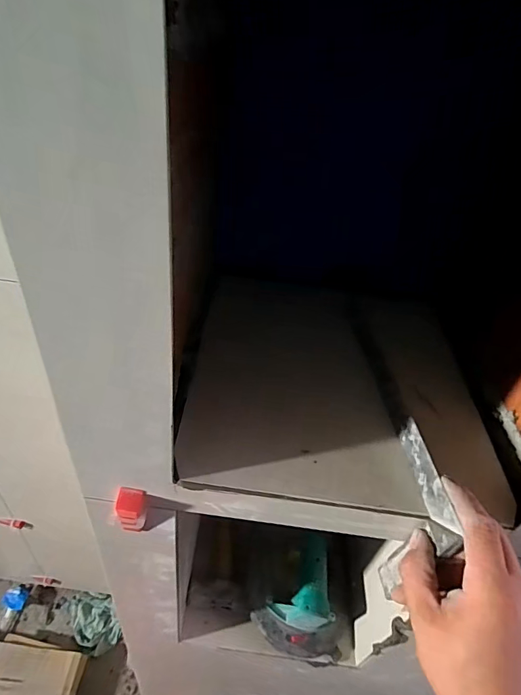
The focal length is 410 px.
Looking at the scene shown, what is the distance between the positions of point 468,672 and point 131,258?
0.31 meters

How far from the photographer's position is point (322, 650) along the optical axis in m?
0.59

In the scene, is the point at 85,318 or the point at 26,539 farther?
the point at 26,539

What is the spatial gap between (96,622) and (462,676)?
134.7 cm

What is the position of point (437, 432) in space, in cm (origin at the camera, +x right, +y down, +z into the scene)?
(15.8, 7.8, 38.2)

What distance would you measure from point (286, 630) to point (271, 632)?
22mm

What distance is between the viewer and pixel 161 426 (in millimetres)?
271

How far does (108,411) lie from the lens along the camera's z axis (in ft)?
0.87

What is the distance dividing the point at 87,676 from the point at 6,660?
231 millimetres

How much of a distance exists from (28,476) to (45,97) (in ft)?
4.17

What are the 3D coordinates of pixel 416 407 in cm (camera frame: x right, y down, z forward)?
(14.4, 5.8, 39.5)

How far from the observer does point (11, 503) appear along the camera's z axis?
1.14 metres

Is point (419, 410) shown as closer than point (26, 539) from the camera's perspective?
Yes

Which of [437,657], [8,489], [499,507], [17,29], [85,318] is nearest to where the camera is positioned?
[17,29]

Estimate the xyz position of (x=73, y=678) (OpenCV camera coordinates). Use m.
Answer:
(-0.530, 0.935, 1.091)

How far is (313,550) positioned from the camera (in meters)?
0.61

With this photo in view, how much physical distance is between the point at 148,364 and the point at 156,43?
153mm

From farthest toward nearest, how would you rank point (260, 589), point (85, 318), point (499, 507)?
point (260, 589)
point (499, 507)
point (85, 318)

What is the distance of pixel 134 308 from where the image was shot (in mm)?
224

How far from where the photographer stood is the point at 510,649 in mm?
246

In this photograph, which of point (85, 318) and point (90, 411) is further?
point (90, 411)

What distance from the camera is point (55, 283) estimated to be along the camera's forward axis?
21.3cm

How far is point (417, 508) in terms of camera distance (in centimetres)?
32.8
